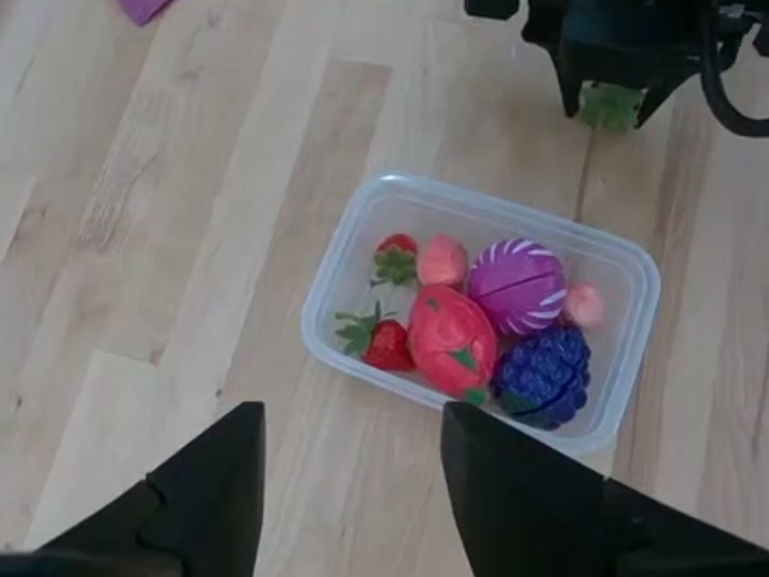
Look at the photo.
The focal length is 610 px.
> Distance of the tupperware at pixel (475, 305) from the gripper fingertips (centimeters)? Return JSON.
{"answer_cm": 24}
